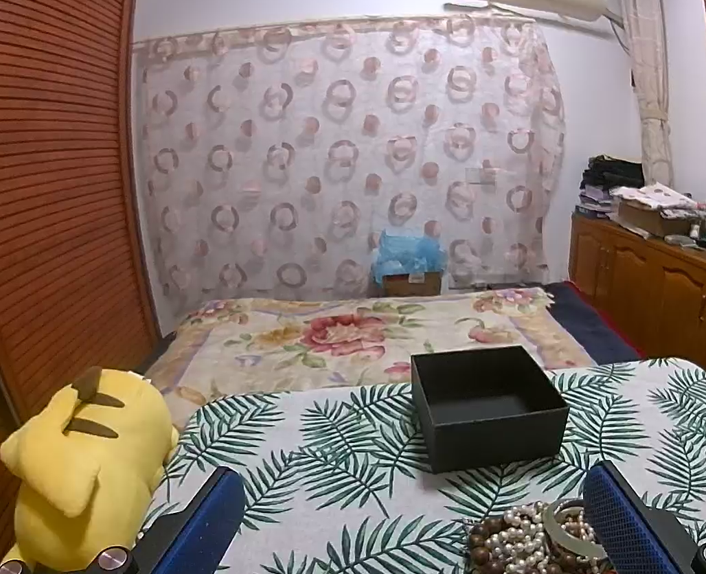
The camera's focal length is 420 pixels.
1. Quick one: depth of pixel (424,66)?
roughly 200.7 centimeters
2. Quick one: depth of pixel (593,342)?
roughly 114.4 centimeters
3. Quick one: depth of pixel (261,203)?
roughly 218.7 centimeters
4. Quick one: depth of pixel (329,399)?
roughly 47.3 centimeters
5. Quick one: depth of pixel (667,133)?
roughly 170.7 centimeters
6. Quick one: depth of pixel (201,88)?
roughly 199.5 centimeters
